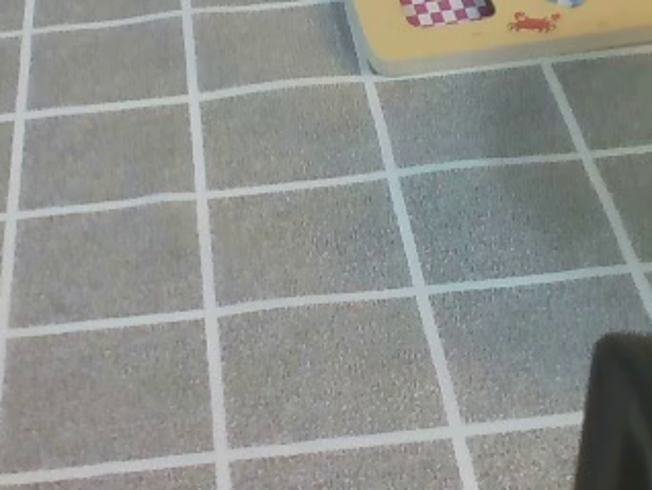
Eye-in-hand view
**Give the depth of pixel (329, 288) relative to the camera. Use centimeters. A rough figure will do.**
30

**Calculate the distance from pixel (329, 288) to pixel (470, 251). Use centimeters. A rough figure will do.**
4

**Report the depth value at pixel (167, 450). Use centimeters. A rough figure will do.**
27

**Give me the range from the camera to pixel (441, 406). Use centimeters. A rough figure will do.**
28

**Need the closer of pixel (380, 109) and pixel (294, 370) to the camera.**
pixel (294, 370)

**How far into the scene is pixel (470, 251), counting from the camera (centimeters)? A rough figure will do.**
31

